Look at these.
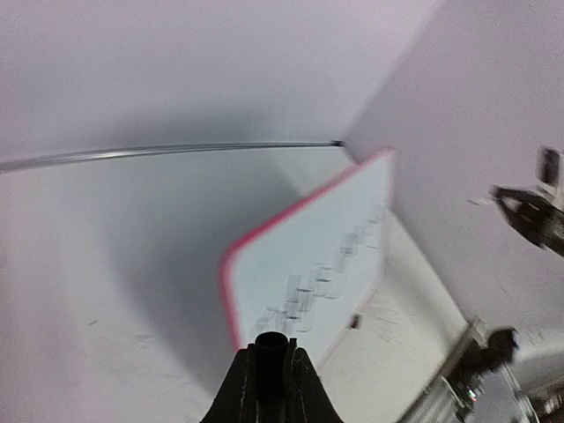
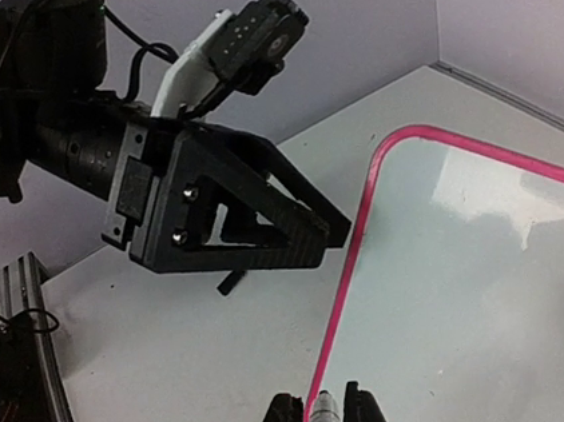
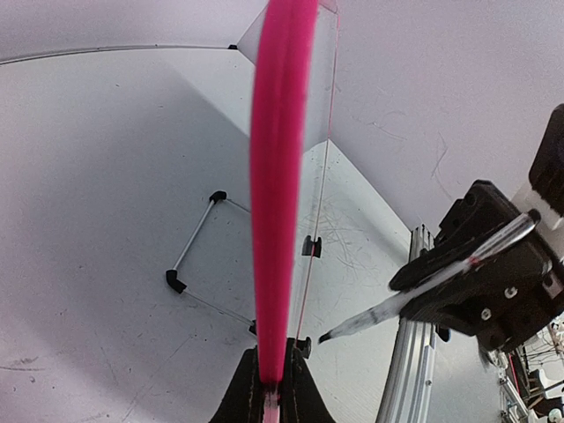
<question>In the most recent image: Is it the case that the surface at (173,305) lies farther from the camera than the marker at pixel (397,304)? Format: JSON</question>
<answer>{"result": true}</answer>
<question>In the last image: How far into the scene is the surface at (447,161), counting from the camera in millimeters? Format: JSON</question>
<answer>{"result_mm": 678}</answer>
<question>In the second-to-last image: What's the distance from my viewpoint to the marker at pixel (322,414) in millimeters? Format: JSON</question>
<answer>{"result_mm": 84}</answer>
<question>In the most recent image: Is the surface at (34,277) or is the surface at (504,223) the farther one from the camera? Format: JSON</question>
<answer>{"result": "surface at (34,277)"}</answer>
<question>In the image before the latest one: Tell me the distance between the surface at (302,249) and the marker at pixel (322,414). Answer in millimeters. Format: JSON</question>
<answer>{"result_mm": 123}</answer>
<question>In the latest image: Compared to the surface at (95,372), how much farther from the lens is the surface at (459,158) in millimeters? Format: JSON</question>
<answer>{"result_mm": 475}</answer>
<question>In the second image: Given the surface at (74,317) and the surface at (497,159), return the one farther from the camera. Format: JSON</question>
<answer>{"result": "surface at (74,317)"}</answer>
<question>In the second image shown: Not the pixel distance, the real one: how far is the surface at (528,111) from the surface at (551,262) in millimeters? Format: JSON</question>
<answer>{"result_mm": 526}</answer>
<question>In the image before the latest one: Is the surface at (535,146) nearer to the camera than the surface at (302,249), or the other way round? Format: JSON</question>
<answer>{"result": "surface at (302,249)"}</answer>
